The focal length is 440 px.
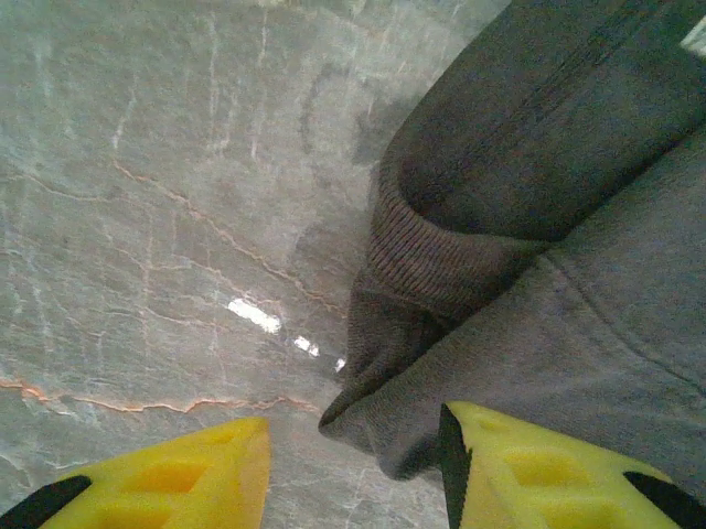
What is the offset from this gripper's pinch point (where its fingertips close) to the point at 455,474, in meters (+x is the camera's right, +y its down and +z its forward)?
(0.019, 0.004, -0.014)

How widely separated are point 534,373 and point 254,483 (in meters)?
0.07

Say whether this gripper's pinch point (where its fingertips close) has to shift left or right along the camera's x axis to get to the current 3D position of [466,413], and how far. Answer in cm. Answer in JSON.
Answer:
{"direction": "right", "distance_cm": 2.2}

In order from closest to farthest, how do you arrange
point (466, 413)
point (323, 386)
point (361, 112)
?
1. point (466, 413)
2. point (361, 112)
3. point (323, 386)

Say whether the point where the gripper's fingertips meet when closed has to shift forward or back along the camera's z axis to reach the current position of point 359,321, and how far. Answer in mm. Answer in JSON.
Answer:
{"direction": "forward", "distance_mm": 27}

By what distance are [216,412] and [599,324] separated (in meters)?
0.11

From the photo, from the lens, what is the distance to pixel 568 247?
0.330 ft

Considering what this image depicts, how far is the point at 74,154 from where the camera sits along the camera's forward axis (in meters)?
0.12

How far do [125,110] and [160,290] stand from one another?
0.05 meters

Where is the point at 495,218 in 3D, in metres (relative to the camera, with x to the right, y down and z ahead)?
(0.037, -0.012, 0.109)

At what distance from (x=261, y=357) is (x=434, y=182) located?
0.07m

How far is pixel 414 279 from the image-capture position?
107 millimetres

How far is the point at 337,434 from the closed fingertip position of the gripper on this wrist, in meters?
0.04

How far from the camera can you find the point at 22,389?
14.5 centimetres

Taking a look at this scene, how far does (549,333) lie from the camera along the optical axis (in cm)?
10.2

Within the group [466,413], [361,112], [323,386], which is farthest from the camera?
[323,386]

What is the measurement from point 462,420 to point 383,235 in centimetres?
4.5

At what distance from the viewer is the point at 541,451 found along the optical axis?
0.07 meters

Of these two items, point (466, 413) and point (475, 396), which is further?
point (475, 396)

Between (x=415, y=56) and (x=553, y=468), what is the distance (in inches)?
3.59

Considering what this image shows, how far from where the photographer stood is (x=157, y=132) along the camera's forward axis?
11.6cm

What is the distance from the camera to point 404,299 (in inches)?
4.44

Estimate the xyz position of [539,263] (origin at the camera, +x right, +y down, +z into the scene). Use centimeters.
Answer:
(4.5, 0.0, 10.2)

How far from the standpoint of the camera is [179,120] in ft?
0.38

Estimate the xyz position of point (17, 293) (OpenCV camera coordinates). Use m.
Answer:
(-0.104, 0.009, 0.135)

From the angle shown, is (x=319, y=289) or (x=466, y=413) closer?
(x=466, y=413)
